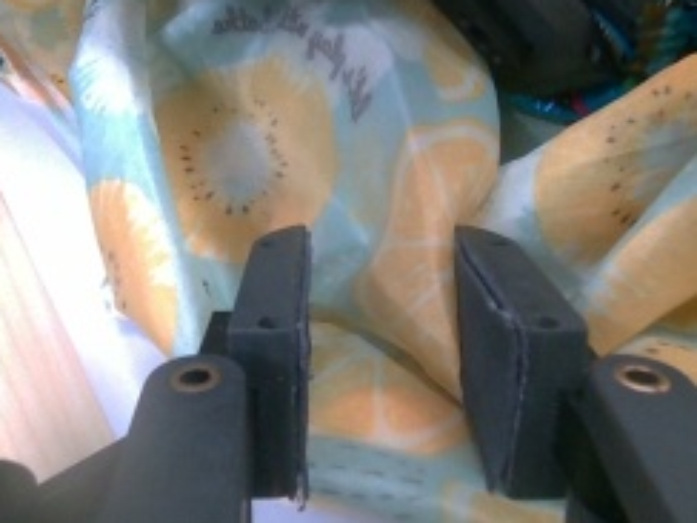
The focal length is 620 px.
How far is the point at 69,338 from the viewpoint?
166 millimetres

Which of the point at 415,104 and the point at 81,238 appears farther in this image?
the point at 81,238

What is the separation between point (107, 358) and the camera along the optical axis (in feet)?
0.522

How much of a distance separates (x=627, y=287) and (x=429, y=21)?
6.6 cm

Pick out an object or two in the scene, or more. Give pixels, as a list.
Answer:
- bag [247,155]

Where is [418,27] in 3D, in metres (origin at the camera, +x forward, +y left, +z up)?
(0.127, -0.014, 0.049)

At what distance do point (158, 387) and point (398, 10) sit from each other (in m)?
0.091

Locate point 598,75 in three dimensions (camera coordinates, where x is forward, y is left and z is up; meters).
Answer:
(0.122, -0.049, 0.036)

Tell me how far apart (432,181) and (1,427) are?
0.443ft

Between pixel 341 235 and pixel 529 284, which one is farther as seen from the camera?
pixel 341 235

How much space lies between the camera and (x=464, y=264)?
0.091 meters

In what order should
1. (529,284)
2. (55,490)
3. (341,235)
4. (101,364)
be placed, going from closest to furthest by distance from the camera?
(55,490) < (529,284) < (341,235) < (101,364)

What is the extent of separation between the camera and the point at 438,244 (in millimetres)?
98

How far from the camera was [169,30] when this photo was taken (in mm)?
140

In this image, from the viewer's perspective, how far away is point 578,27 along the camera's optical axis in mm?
117

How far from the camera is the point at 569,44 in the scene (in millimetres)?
116

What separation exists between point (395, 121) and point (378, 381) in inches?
1.65

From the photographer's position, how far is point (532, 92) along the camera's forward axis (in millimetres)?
131
